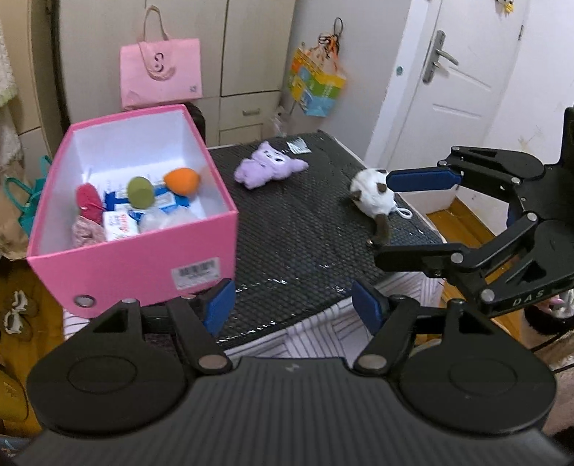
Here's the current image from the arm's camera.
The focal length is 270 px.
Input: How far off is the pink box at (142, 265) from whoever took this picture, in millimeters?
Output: Depth: 219 mm.
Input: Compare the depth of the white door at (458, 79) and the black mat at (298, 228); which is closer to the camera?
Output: The black mat, by the look of it.
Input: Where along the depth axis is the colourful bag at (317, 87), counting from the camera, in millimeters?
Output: It's roughly 914 mm from the lens.
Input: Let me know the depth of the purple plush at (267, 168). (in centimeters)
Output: Looks like 43.7 cm.
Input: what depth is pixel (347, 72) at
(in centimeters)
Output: Approximately 89.8 cm.
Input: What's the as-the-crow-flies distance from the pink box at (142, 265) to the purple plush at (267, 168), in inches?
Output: Close to 10.8 in.
